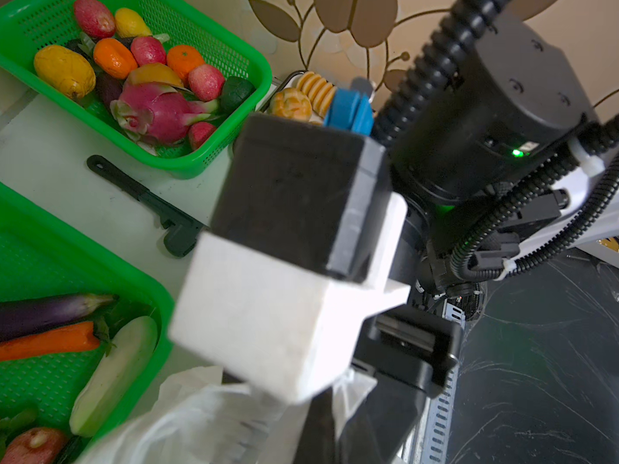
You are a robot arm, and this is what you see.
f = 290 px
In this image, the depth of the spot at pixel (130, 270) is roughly 37.2 cm.
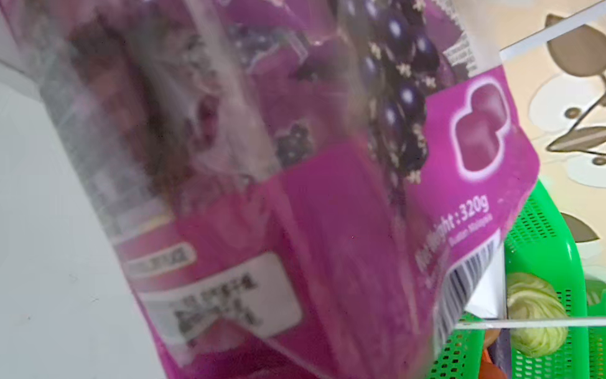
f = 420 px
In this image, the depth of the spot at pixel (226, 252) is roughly 8.0 cm.
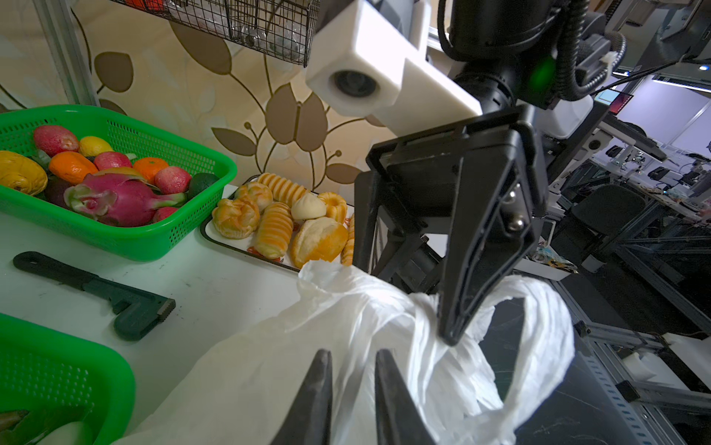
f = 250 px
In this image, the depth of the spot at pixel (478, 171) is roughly 11.4 cm.
